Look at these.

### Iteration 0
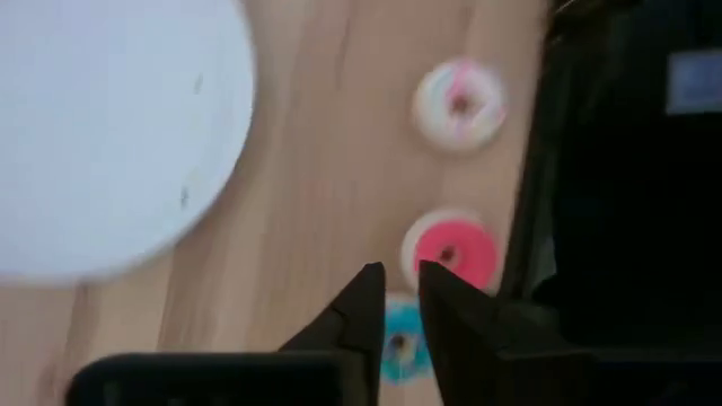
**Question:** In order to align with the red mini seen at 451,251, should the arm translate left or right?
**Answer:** right


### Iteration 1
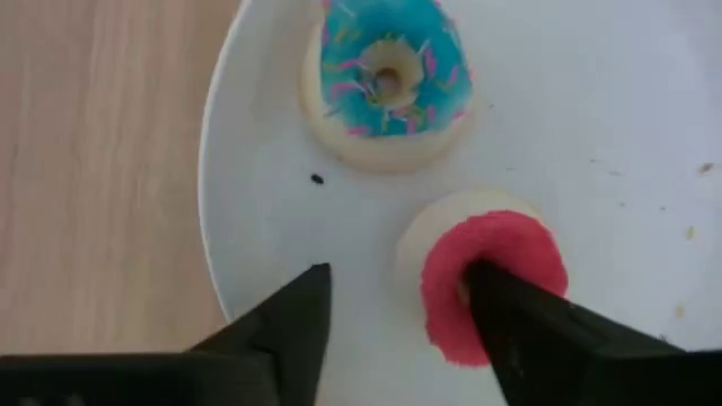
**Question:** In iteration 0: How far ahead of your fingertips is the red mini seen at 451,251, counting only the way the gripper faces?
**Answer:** 0.077m

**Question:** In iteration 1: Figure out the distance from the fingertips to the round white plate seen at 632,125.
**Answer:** 0.086m

